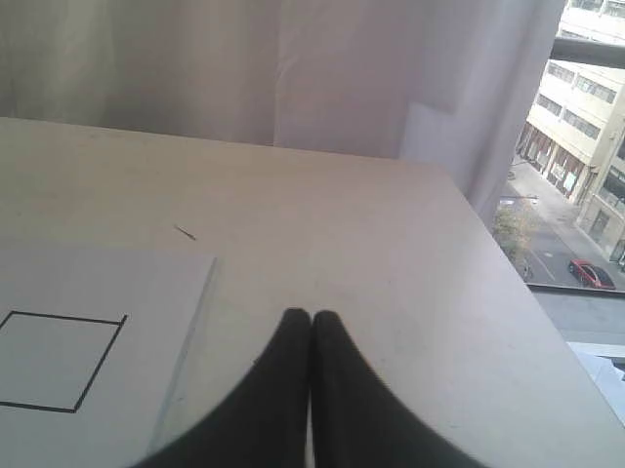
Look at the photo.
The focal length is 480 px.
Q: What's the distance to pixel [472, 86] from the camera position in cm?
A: 74.5 cm
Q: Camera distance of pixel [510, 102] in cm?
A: 76.8 cm
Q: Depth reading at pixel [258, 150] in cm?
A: 70.9 cm
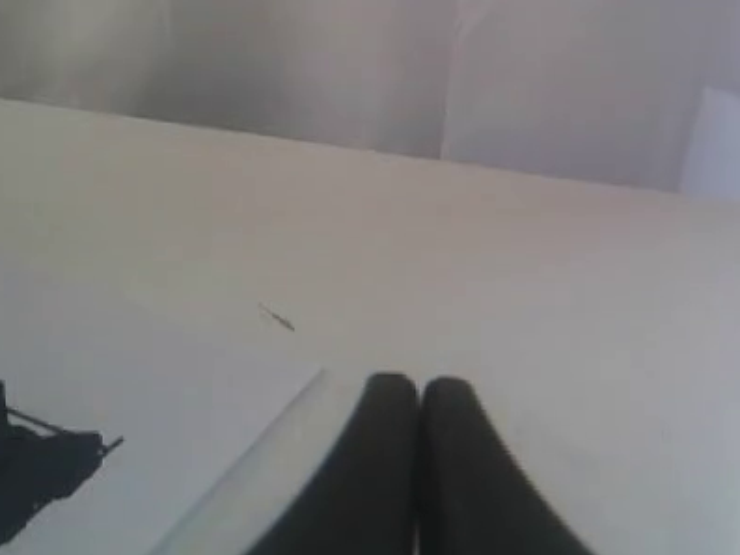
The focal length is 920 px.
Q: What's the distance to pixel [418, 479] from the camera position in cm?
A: 10.1 cm
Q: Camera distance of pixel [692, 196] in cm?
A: 79.1 cm
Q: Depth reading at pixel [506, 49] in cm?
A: 74.1 cm
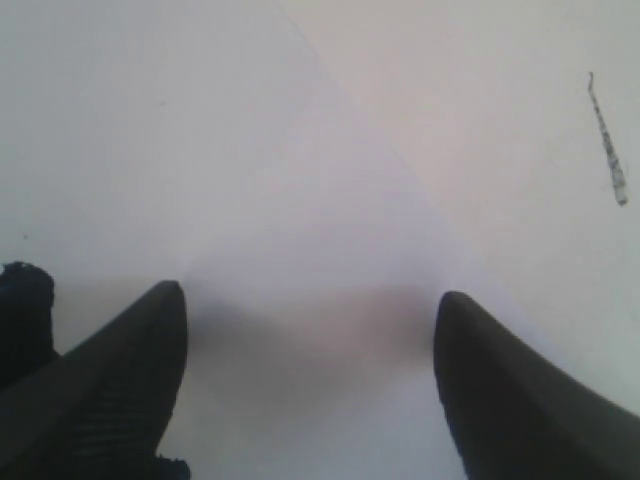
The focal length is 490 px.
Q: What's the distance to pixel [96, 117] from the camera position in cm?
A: 12.4 cm
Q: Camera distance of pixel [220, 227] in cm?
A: 12.6 cm
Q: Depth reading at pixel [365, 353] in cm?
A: 12.9 cm
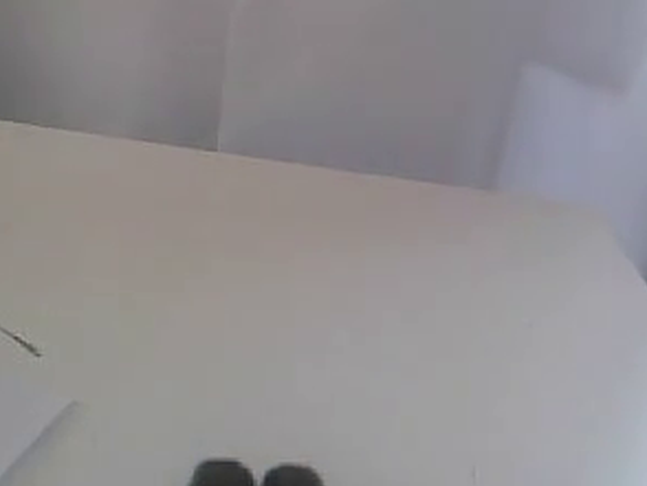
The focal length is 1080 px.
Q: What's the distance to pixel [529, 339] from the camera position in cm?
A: 56.5 cm
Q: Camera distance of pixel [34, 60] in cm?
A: 76.4 cm
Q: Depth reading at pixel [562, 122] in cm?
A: 80.1 cm
